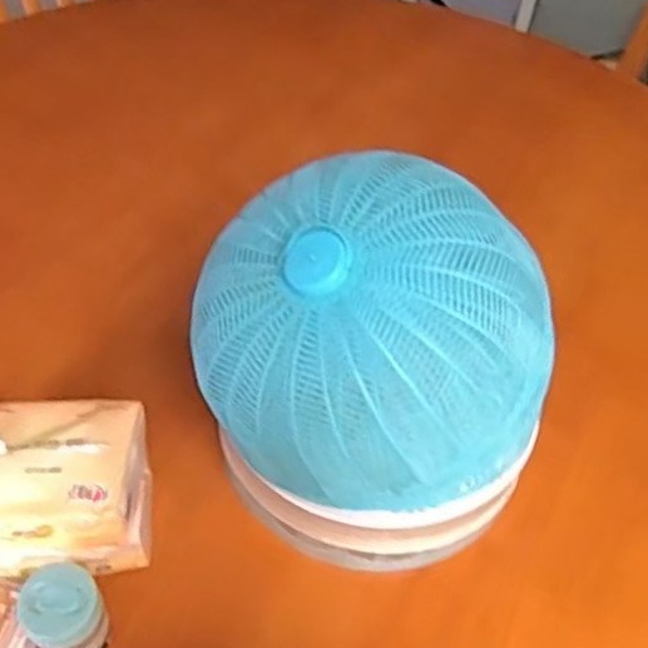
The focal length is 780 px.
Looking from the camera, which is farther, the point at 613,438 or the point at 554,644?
the point at 613,438

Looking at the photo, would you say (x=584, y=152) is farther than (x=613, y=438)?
Yes

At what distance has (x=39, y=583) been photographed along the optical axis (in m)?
0.490

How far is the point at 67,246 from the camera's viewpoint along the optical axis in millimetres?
792

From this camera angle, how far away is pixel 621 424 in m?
0.664

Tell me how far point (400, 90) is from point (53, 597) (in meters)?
0.664

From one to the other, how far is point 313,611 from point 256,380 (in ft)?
0.668

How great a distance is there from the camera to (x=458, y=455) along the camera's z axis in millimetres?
485

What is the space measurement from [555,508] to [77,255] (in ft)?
1.678

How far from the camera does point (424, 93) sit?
2.952 feet

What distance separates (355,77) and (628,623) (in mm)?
653

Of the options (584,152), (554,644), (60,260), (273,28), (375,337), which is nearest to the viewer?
(375,337)

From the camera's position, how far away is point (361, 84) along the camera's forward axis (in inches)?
36.28

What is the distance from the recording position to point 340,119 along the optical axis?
2.957 feet

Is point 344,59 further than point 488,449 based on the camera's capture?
Yes

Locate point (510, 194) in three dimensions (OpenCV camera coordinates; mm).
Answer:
(197, -136, 827)

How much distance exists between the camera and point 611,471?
24.94 inches

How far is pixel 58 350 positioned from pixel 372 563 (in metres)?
0.356

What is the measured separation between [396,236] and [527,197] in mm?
397

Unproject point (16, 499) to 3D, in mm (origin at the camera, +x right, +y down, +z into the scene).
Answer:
(-199, 114, 504)

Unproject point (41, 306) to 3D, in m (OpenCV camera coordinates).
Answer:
(-0.274, -0.017, 0.757)

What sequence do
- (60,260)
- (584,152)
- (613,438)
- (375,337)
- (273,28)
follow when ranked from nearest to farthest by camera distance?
(375,337)
(613,438)
(60,260)
(584,152)
(273,28)

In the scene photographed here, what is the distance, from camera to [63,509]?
1.650 feet
